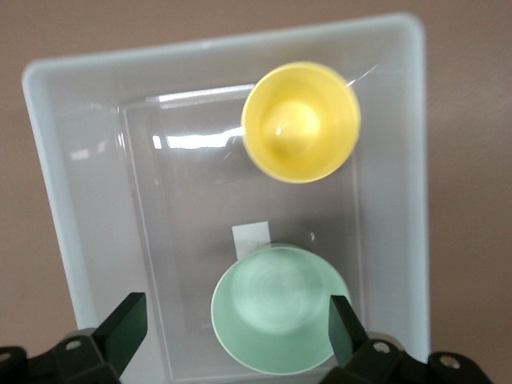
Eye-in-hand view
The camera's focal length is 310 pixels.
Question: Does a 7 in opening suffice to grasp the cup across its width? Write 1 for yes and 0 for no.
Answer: 1

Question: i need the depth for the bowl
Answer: 12.3 in

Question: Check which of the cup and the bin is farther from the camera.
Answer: the cup

